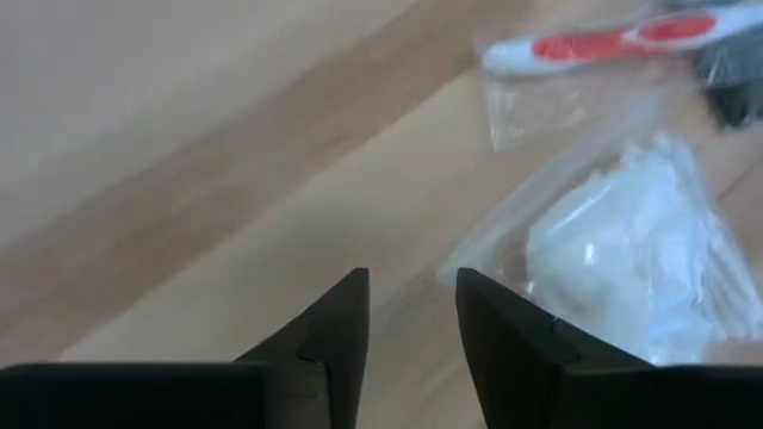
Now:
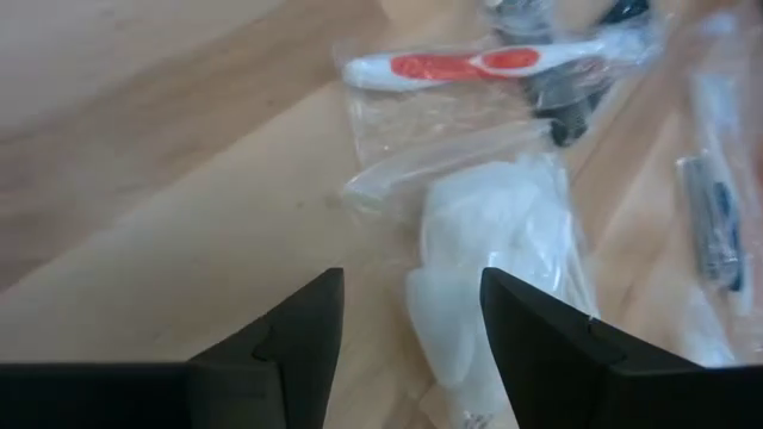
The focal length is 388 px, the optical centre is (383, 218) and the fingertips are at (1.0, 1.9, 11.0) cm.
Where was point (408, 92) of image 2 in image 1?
[550, 75]
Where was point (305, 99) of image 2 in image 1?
[445, 88]
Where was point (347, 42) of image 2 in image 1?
[489, 28]
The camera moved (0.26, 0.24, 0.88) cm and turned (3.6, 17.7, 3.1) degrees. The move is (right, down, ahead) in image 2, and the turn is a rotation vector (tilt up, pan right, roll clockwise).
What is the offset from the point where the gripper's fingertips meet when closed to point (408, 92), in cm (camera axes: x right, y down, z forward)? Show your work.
Same point in image 1: (550, 75)
Lens distortion: small, but the parallax is too slight for a reliable depth
Estimated depth ≈ 14.1 cm
Right of the camera = (x − centre x) × depth ÷ focal length = (408 − 383) × 14.1 ÷ 388 = 0.9 cm
Down from the camera = (y − centre y) × depth ÷ focal length = (92 − 218) × 14.1 ÷ 388 = -4.6 cm
Offset = (right, down, depth) − fingertips = (0.9, -4.6, 14.1) − (1.0, 1.9, 11.0) = (-0.1, -6.5, 3.1) cm
Between the fingers? no
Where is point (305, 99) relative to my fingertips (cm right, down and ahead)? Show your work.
Same point in image 1: (445, 88)
Lens distortion: small
With the camera's turn undone = (445, 88) rotated by (-3.6, -17.7, -3.1) degrees = (318, 115)
Disparity in y = 115 − 99 = 16 px
Pixels from centre = 115 − 218 = -103 px
Depth = (focal length × move down − pixels from centre × move ahead) ÷ disparity = (388 × 0.24 − (-103) × 0.88) ÷ 16 = (93.12 − (-90.64)) ÷ 16 = 183.76 ÷ 16 = 11.5 cm
Right of the camera = (x − centre x) × depth ÷ focal length = (305 − 383) × 11.5 ÷ 388 = -2.3 cm
Down from the camera = (y − centre y) × depth ÷ focal length = (99 − 218) × 11.5 ÷ 388 = -3.5 cm
Offset = (right, down, depth) − fingertips = (-2.3, -3.5, 11.5) − (1.0, 1.9, 11.0) = (-3.3, -5.4, 0.5) cm
Between the fingers? no
